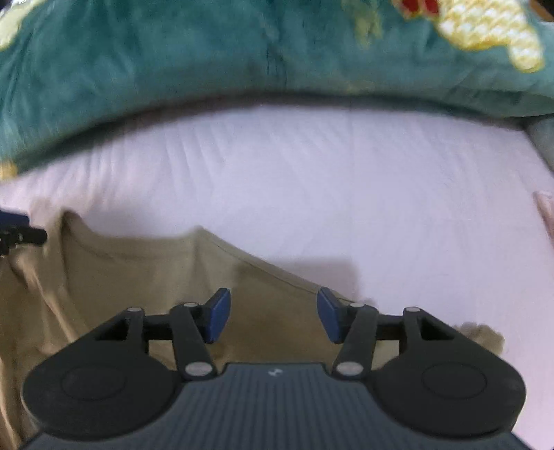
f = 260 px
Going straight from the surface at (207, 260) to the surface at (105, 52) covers 254mm.
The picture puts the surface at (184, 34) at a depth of 184mm.
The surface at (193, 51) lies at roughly 198mm from the camera.
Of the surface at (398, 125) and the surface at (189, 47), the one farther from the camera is the surface at (398, 125).
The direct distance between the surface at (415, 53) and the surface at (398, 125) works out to 100mm.
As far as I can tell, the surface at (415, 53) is 219mm from the camera.
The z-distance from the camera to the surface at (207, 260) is 184mm.
